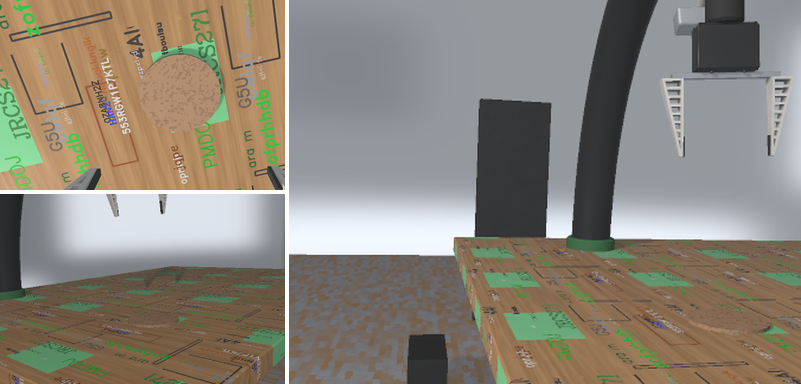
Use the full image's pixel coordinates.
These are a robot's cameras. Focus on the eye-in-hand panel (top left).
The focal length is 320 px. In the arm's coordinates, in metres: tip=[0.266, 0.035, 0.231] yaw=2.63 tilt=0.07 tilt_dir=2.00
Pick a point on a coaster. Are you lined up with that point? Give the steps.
Coaster: at (180, 92)
Going straight down, the gripper lands at: (173, 83)
Error right in the picture: about 0.007 m
Error up in the picture: about -0.010 m
Picture right, in the arm's axes = (cos(yaw), sin(yaw)) = (cos(2.63), sin(2.63)) = (-0.872, 0.490)
Picture up, in the arm's axes = (-sin(yaw), cos(yaw)) = (-0.490, -0.872)
Move = error right * picture right + error up * picture up = 0.007 * (-0.872, 0.490) + (-0.010) * (-0.490, -0.872) = (-0.001, 0.012) m
Target = tip + move = (0.266, 0.035) + (-0.001, 0.012) = (0.265, 0.047) m
Length of the move = sqrt((-0.001)^2 + 0.012^2) = 0.012 m
Lined up (within 0.02 m)? 0.012 < 0.02, so yes
